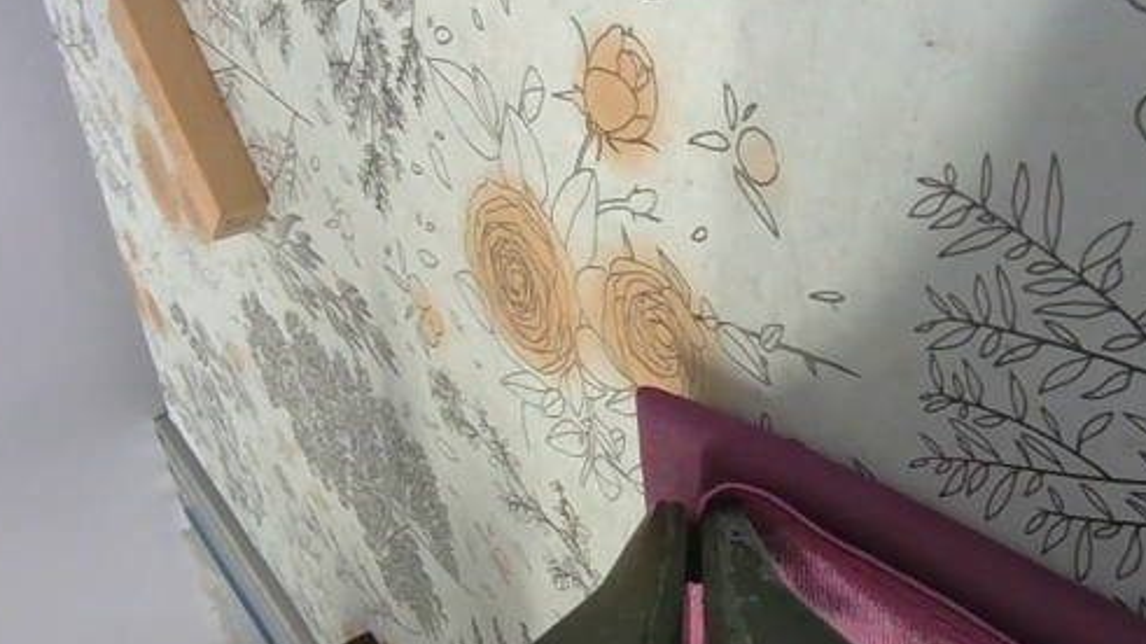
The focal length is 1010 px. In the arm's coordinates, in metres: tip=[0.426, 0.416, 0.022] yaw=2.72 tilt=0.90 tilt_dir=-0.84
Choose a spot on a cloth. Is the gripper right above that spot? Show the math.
Cloth: at (1088, 159)
Spot straight below the gripper: (767, 479)
Gap right in the picture ≈ 0.043 m
Gap up in the picture ≈ 0.062 m
Picture right, in the arm's axes = (cos(yaw), sin(yaw)) = (cos(2.72), sin(2.72)) = (-0.912, 0.409)
Picture up, in the arm's axes = (-sin(yaw), cos(yaw)) = (-0.409, -0.912)
Move = gap right × picture right + gap up × picture up = 0.043 × (-0.912, 0.409) + 0.062 × (-0.409, -0.912) = (-0.065, -0.039) m
New position = tip + move = (0.426, 0.416) + (-0.065, -0.039) = (0.361, 0.377) m
Distance to move = √((-0.065)² + (-0.039)²) = 0.076 m
Lined up (within 0.02 m)? 0.076 ≥ 0.02, so no
